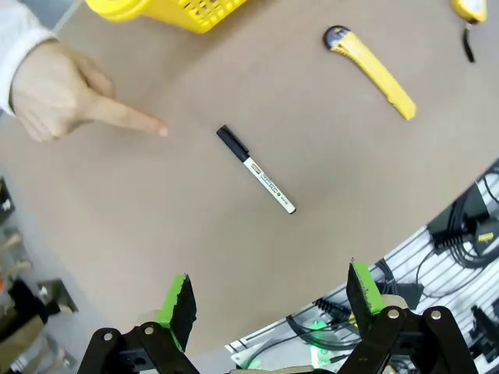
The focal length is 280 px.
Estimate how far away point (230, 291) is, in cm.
39.2
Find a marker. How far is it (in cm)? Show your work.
Position in the image: (231, 140)
Endpoints: (220, 128), (295, 211)
Apparent size = √((295 − 220)² + (211 − 128)²) = 112 px
True size ≈ 13.8 cm
Distance from the camera = focal length × true size ÷ apparent size = 280 × 13.8 ÷ 112 = 34.5 cm
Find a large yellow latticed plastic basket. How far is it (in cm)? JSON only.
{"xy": [196, 15], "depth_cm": 25.1}
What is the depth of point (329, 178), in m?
0.34
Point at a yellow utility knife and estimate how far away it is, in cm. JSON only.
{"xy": [340, 40], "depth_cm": 28.4}
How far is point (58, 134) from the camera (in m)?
0.18
